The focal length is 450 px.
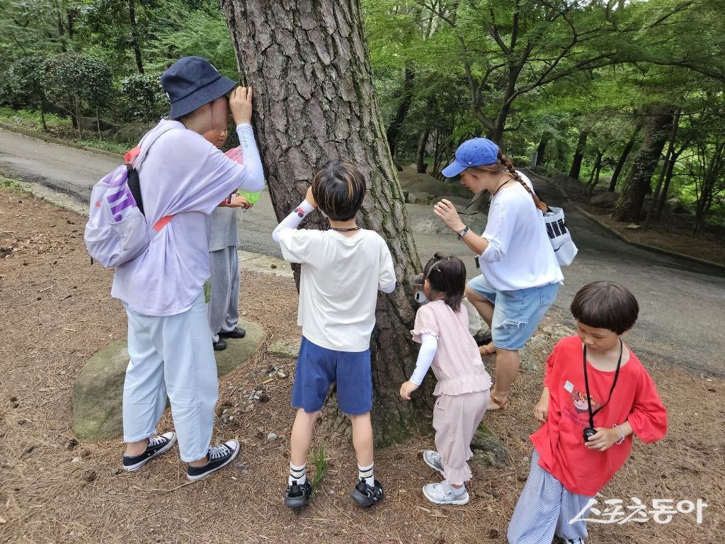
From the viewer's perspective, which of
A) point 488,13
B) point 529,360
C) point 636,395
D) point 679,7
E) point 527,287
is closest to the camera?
point 636,395

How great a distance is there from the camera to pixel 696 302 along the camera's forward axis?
6203mm

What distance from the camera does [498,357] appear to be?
2838mm

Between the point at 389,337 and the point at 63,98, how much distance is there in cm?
1697

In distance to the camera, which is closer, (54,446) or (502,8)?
(54,446)

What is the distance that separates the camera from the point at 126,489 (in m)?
2.33

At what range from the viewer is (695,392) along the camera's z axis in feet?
12.0

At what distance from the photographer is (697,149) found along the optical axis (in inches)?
469

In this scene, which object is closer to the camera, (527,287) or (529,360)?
(527,287)

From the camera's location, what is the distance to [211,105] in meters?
2.02

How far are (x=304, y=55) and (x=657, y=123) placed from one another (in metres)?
12.6

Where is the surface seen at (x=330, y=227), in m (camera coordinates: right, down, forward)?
(-0.15, -0.21, 2.16)

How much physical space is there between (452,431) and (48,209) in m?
7.57

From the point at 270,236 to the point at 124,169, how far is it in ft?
18.7

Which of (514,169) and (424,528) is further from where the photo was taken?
(514,169)

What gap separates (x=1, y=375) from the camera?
129 inches

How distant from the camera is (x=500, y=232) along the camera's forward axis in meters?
2.43

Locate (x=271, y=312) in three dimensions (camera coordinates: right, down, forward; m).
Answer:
(-0.86, 0.39, 4.31)

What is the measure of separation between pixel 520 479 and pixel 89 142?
1662 cm

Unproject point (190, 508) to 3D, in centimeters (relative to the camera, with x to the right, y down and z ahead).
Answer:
(-84, 116, 222)

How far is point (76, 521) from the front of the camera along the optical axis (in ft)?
7.08

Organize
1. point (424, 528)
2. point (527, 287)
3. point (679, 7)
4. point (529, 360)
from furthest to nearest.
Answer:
point (679, 7) > point (529, 360) > point (527, 287) > point (424, 528)

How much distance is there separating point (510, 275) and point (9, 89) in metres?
20.6
